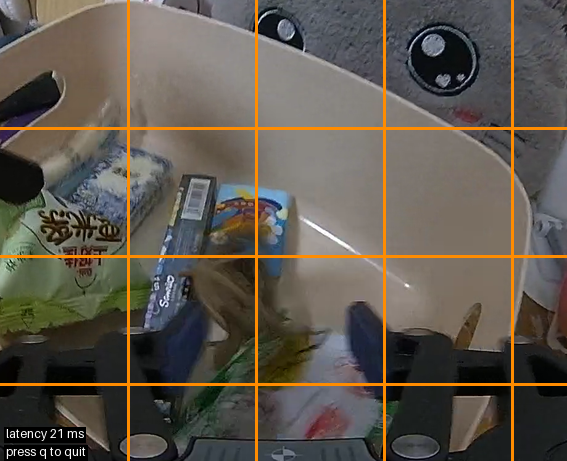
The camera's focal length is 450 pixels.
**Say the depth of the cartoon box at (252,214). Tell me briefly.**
About 0.288 meters from the camera.

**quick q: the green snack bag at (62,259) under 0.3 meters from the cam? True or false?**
true

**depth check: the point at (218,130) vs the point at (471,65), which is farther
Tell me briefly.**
The point at (218,130) is the more distant one.

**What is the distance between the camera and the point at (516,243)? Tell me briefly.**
Somewhere near 0.187 meters.

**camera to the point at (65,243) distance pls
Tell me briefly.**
About 0.205 meters from the camera.

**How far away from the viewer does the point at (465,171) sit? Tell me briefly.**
Its depth is about 0.222 meters.

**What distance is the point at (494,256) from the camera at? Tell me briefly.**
I'd estimate 0.205 meters.

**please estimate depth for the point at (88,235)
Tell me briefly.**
Roughly 0.218 meters from the viewpoint.

